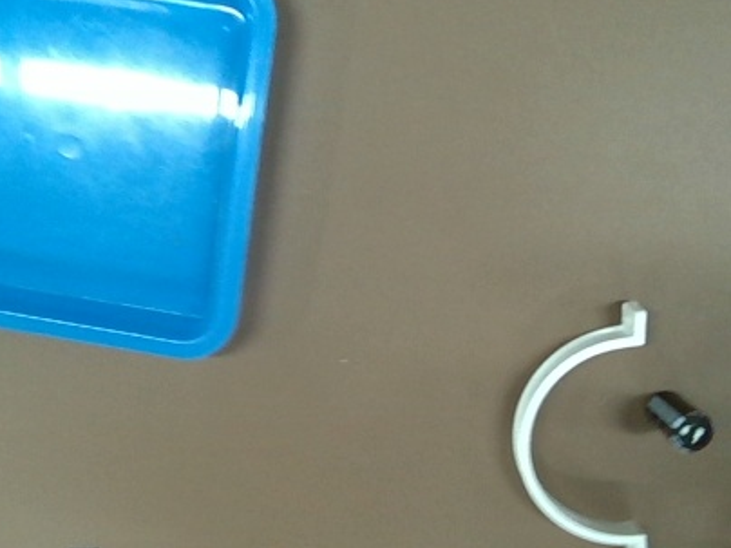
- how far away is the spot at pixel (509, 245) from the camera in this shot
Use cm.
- Somewhere near 50.1 cm.
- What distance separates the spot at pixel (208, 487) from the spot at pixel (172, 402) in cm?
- About 7.4 cm, straight-line.
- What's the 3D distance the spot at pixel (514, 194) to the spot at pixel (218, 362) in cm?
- approx 24.7 cm
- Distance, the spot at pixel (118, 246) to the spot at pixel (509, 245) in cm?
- roughly 28.0 cm
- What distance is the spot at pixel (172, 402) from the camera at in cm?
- About 52.4 cm.
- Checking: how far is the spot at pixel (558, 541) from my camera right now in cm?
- It's 53.5 cm away.
